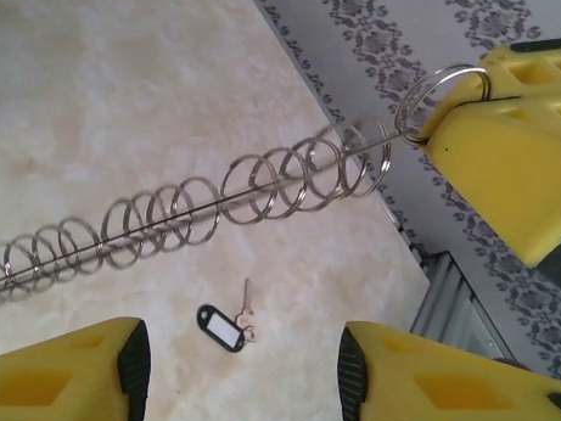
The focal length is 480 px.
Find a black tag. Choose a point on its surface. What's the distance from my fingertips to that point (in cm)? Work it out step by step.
Where the fingertips would meet: at (244, 342), depth ≈ 9.4 cm
Black tag: at (222, 326), depth ≈ 38.3 cm
Forward = object depth - fingertip depth = 38.3 - 9.4 = 28.9 cm
Right of the fingertips ≈ -1.5 cm
Down from the fingertips ≈ 9.3 cm
Distance = √(forward² + right² + down²) = √(28.9² + (-1.5)² + 9.3²) = 30.4 cm
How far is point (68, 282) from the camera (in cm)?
32.0
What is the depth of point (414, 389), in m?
0.07
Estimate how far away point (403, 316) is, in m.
0.56
